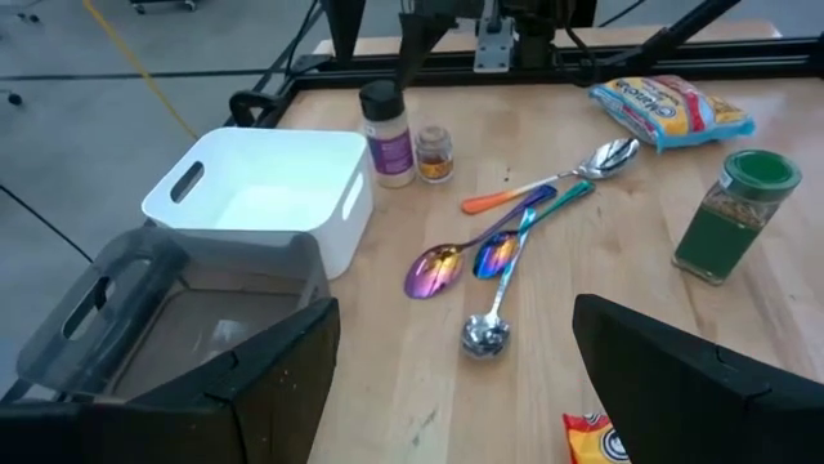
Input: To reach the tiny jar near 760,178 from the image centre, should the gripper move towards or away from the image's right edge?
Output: towards
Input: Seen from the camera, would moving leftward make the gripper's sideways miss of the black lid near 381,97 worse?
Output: no
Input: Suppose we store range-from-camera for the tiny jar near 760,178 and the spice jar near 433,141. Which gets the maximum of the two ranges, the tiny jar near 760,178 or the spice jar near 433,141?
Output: the spice jar
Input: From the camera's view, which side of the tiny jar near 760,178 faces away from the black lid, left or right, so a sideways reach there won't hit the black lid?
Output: right
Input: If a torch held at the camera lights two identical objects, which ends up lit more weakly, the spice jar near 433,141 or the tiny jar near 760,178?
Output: the spice jar
